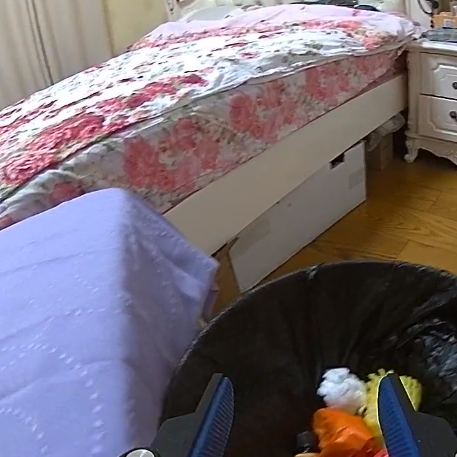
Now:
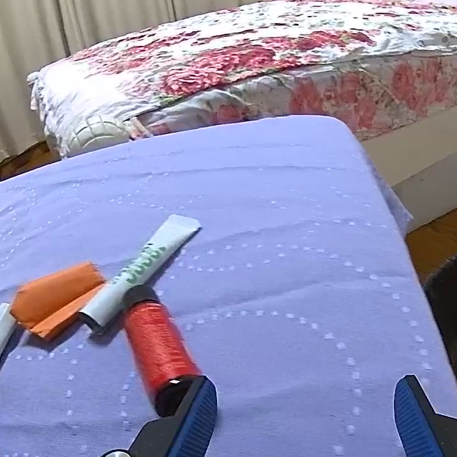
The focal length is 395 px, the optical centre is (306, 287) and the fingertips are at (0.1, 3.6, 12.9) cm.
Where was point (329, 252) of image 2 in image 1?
[51, 347]
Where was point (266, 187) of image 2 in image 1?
[34, 285]
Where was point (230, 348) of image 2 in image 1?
out of view
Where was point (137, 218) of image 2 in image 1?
out of view
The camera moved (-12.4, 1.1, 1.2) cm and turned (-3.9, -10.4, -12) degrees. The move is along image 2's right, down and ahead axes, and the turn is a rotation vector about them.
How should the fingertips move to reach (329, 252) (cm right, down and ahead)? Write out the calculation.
In image 1: (51, 347)
Lens distortion: too large to triangulate
Depth ≈ 20.5 cm
Right of the camera = (x − centre x) × depth / focal length = (329 − 306) × 20.5 / 395 = 1.2 cm
Down from the camera = (y − centre y) × depth / focal length = (252 − 287) × 20.5 / 395 = -1.8 cm
From the fingertips = (right, down, depth) − fingertips = (1.2, -1.8, 20.5) − (0.1, 3.6, 12.9) = (1.1, -5.4, 7.6) cm
Between the fingers? no
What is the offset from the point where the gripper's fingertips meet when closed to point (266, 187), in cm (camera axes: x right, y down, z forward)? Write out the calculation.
In image 1: (34, 285)
Lens distortion: too large to triangulate
Depth ≈ 26.0 cm
Right of the camera = (x − centre x) × depth / focal length = (266 − 306) × 26.0 / 395 = -2.6 cm
Down from the camera = (y − centre y) × depth / focal length = (187 − 287) × 26.0 / 395 = -6.6 cm
From the fingertips = (right, down, depth) − fingertips = (-2.6, -6.6, 26.0) − (0.1, 3.6, 12.9) = (-2.7, -10.2, 13.1) cm
Between the fingers? no
